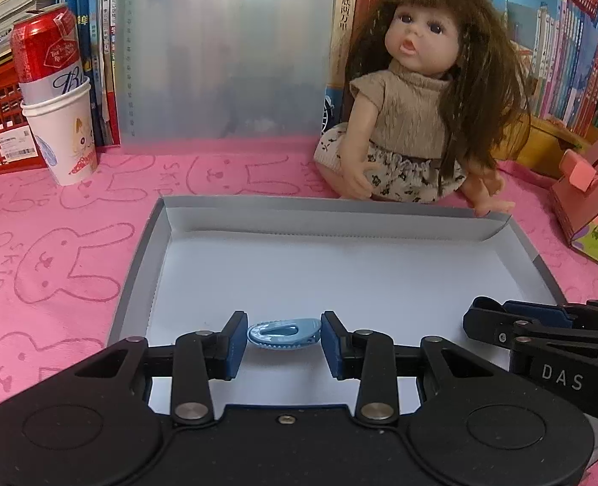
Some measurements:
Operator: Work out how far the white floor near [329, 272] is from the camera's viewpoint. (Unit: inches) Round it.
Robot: Roughly 8 in.
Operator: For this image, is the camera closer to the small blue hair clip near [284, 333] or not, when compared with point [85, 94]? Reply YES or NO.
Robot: YES
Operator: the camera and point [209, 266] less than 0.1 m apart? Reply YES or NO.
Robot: NO
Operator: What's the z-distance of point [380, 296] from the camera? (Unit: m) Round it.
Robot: Depth: 0.21 m.
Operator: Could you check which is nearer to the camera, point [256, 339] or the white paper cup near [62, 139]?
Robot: Going with point [256, 339].
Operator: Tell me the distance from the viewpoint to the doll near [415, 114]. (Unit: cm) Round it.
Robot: It's about 25 cm away.
